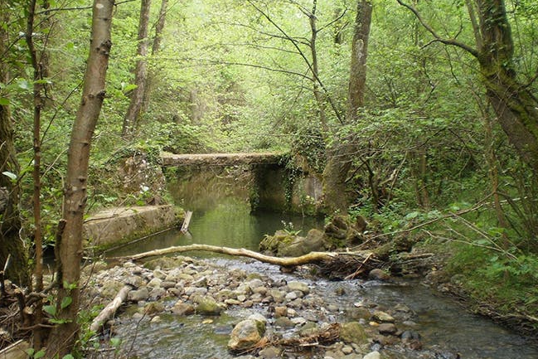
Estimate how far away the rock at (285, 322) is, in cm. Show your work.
Edge pixels: (275, 319), (294, 325)
Physical span ≈ 21.7 cm
Span in pixels = √((294 − 275)² + (325 − 319)²) = 20 px
Focal length ≈ 400 px
Depth = focal length × physical span ÷ span in pixels = 400 × 21.7 ÷ 20 = 434.0 cm
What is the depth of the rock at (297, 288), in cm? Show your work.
Edge pixels: (286, 284), (309, 290)
Physical span ≈ 32.9 cm
Span in pixels = √((309 − 286)² + (290 − 284)²) = 24 px
Depth = focal length × physical span ÷ span in pixels = 400 × 32.9 ÷ 24 = 548.3 cm
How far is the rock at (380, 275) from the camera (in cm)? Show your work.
Edge pixels: (368, 274), (390, 276)
Physical span ≈ 32.8 cm
Span in pixels = √((390 − 368)² + (276 − 274)²) = 22 px
Depth = focal length × physical span ÷ span in pixels = 400 × 32.8 ÷ 22 = 596.4 cm
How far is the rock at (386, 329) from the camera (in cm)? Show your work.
Edge pixels: (377, 329), (397, 329)
Physical span ≈ 20.7 cm
Span in pixels = 397 − 377 = 20 px
Depth = focal length × physical span ÷ span in pixels = 400 × 20.7 ÷ 20 = 414.0 cm
